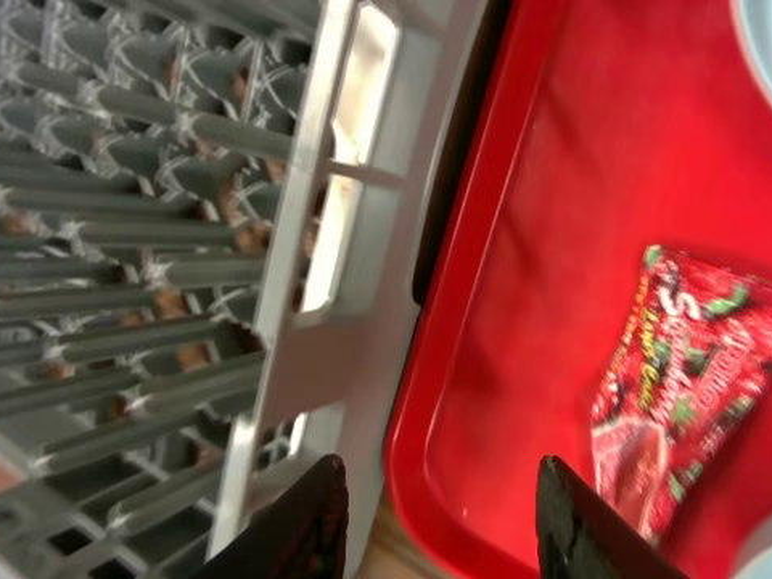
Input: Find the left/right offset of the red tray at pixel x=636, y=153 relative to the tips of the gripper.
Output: 0.074 meters right
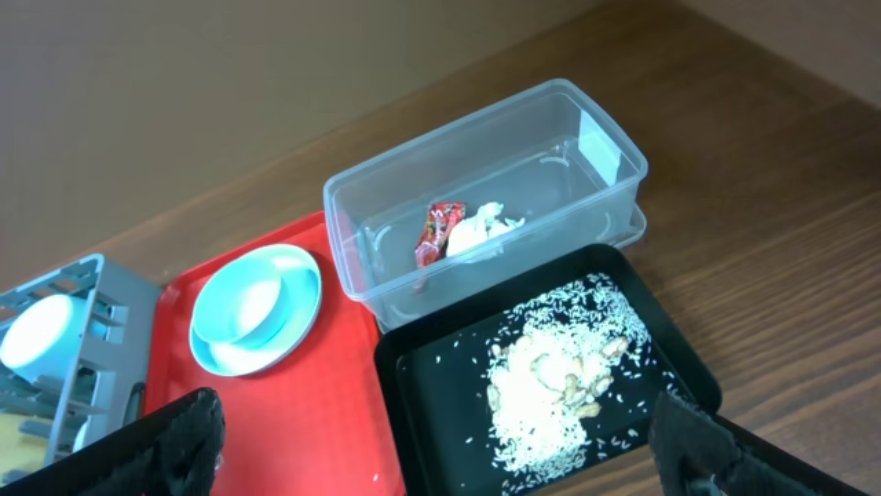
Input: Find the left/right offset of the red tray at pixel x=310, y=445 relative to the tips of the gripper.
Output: 0.129 meters left
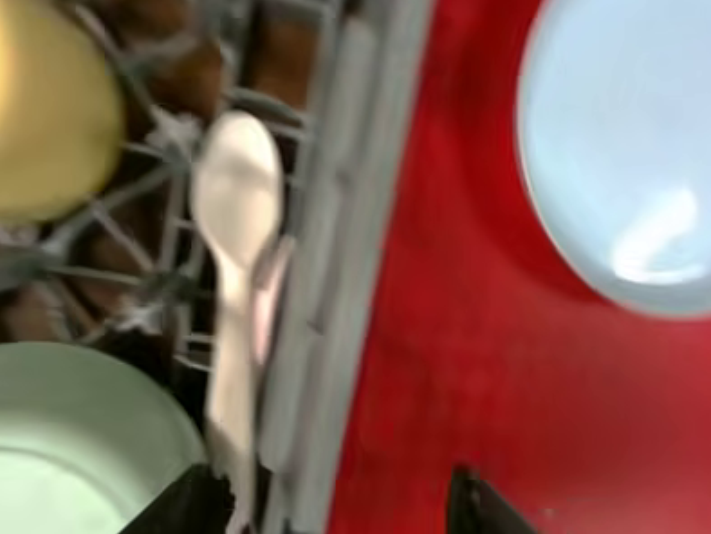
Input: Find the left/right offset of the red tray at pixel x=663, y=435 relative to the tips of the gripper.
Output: 0.174 meters right
